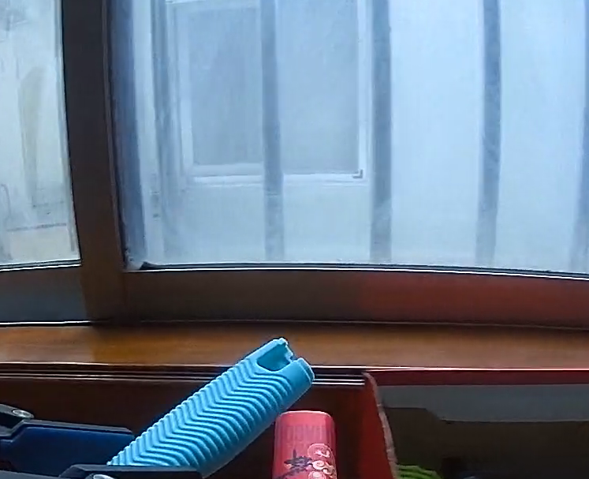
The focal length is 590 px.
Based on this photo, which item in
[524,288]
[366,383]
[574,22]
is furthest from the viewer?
[574,22]

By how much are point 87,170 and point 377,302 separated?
0.928 ft

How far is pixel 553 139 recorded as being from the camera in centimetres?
60.4

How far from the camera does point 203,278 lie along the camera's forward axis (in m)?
0.517

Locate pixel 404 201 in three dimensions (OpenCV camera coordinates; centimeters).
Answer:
(11.9, -4.3, 63.6)

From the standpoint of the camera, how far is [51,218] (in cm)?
66.6

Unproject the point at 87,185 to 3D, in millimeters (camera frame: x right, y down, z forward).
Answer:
(-184, -54, 506)

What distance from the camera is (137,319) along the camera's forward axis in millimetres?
528

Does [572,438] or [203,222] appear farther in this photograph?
[203,222]

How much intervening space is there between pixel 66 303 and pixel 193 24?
1.059 feet

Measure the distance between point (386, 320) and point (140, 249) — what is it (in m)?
0.234

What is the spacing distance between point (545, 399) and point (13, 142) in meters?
0.629

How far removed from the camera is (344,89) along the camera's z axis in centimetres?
61.6

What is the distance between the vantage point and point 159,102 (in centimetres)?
60.6

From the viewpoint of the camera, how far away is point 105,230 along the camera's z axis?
51.4cm

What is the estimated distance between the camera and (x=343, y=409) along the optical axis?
0.411 meters

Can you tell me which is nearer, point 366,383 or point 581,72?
point 366,383

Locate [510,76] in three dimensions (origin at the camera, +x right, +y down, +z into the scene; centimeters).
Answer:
(22.8, -18.6, 59.6)

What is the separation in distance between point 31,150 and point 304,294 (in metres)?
0.386

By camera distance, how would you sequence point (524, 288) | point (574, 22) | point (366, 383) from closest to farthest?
point (366, 383)
point (524, 288)
point (574, 22)

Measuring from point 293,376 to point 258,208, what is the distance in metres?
0.446

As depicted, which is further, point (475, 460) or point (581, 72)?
point (581, 72)

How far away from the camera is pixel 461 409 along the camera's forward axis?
359 millimetres
